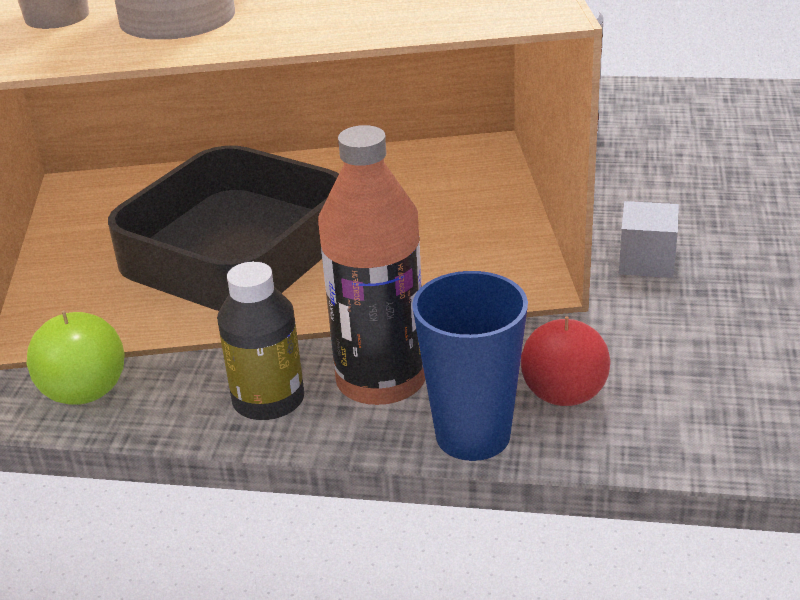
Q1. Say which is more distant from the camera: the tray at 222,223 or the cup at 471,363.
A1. The tray

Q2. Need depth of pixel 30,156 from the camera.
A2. About 42.7 inches

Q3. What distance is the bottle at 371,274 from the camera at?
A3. About 30.2 inches

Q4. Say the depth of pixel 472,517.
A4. About 69.1 inches

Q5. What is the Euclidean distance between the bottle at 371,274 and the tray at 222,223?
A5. About 11.9 inches

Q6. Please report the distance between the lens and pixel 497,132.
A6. About 45.3 inches

